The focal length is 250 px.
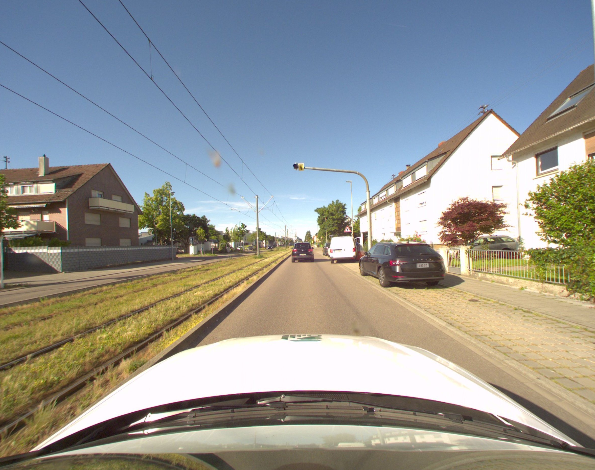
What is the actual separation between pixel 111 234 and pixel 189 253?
63.5 ft

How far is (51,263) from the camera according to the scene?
57.4ft

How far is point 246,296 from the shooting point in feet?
23.2

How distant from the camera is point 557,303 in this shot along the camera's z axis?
5.05 m

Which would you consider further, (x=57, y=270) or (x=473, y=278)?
(x=57, y=270)

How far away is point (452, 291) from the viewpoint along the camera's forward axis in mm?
6918

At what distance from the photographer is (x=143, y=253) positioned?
86.5 feet

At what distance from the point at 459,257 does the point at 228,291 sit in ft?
29.0

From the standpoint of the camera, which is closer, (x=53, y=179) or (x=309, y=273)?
(x=309, y=273)

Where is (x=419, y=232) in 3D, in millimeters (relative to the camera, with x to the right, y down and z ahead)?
(12586, -194, 25189)

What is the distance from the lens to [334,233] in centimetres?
6814

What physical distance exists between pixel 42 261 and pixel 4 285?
8.21 metres

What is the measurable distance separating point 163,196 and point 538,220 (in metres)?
52.7

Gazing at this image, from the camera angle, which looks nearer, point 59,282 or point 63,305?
point 63,305

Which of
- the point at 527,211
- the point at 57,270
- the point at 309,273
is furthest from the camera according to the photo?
the point at 57,270

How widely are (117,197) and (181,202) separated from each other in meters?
16.2

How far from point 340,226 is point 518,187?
167 feet

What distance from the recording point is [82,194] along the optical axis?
26.5 metres

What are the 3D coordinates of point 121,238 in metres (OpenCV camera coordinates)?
(-22.63, 0.47, 31.69)

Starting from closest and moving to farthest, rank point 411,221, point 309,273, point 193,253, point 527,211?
1. point 527,211
2. point 309,273
3. point 411,221
4. point 193,253

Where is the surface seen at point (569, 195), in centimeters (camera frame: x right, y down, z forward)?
(623, -88, 561)

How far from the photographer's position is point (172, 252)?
3133 centimetres

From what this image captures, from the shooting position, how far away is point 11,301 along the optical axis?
776 centimetres
